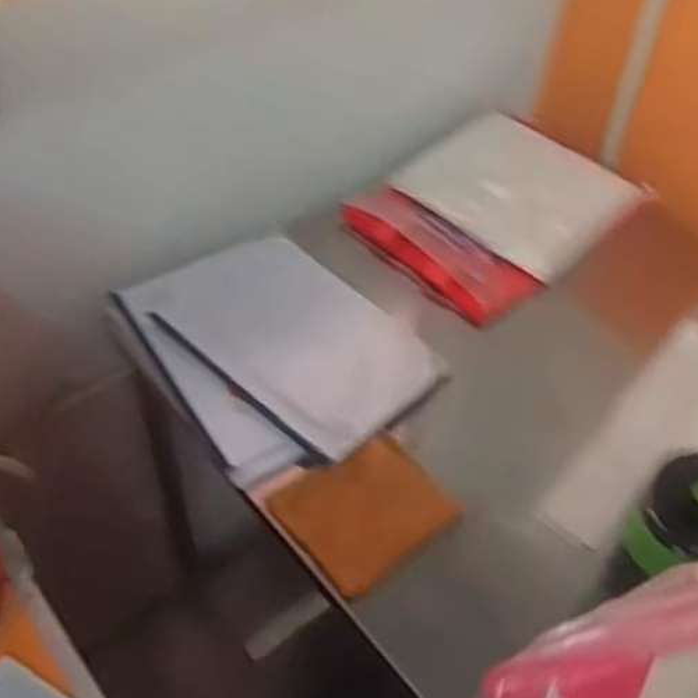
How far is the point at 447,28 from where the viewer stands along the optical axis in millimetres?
1170

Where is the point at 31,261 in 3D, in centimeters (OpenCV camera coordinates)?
(-35.9, -9.6, 97.4)

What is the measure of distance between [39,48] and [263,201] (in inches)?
14.71

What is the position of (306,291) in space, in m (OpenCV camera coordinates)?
(-0.053, -0.068, 1.059)

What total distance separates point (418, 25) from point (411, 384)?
0.491m

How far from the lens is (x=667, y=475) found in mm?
653

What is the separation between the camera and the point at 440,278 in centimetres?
107.9

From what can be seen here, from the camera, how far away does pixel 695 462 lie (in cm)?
64.5

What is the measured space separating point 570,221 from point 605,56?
0.288 metres

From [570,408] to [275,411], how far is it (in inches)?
15.80

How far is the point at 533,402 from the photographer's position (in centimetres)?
110.9

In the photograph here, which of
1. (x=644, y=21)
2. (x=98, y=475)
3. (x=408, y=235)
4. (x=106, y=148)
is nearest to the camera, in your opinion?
(x=106, y=148)

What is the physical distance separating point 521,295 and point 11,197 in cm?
60.0

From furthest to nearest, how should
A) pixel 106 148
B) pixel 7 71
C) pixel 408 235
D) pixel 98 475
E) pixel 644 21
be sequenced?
pixel 98 475 > pixel 644 21 > pixel 408 235 > pixel 106 148 > pixel 7 71

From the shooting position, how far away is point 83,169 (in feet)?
3.169

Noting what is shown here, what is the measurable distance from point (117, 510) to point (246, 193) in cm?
64.3

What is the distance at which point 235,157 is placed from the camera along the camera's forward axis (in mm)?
1103

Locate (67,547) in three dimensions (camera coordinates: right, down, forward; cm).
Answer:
(-48.3, 34.3, 143.6)

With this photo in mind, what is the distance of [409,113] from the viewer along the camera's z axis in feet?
3.994

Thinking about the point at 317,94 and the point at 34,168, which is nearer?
the point at 34,168

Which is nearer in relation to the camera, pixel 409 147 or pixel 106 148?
pixel 106 148

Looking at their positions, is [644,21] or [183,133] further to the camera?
[644,21]

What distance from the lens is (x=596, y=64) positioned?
1.273m
